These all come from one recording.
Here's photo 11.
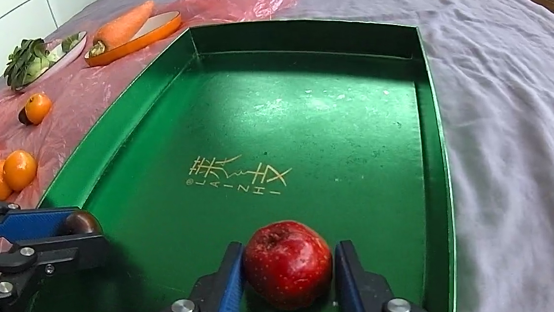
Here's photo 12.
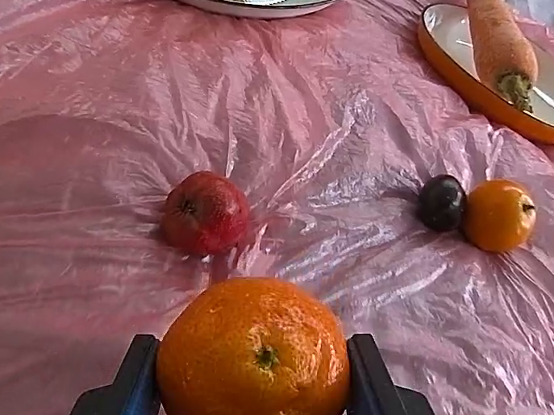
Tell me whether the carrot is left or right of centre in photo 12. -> Right.
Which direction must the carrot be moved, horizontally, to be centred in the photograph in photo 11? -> Right.
